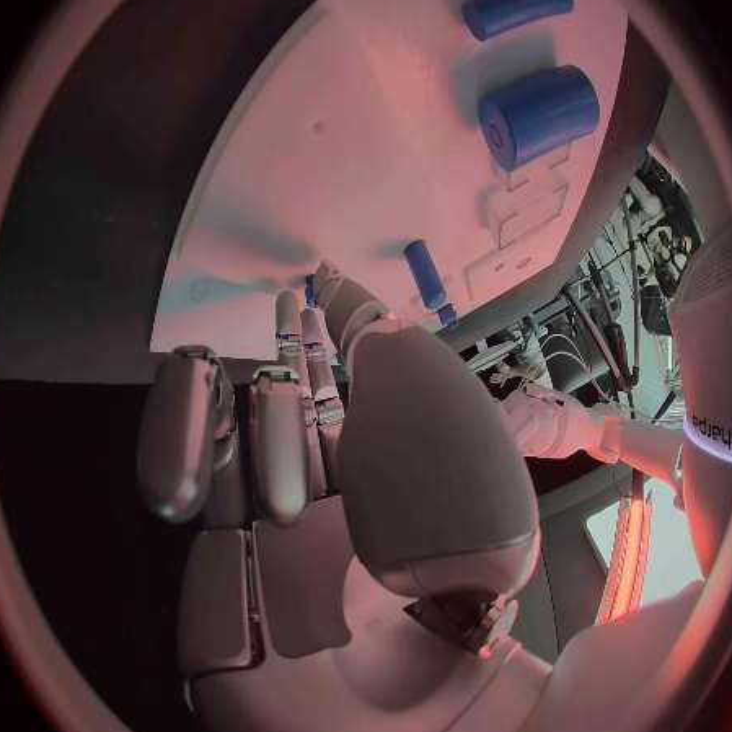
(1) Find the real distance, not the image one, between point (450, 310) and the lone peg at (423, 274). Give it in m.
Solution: Around 0.151 metres
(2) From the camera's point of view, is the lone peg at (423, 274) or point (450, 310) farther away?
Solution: Point (450, 310)
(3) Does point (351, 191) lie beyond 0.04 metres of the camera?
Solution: Yes
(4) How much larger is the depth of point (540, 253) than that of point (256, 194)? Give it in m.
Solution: Around 0.154 metres
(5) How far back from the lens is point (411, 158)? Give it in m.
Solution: Around 0.095 metres
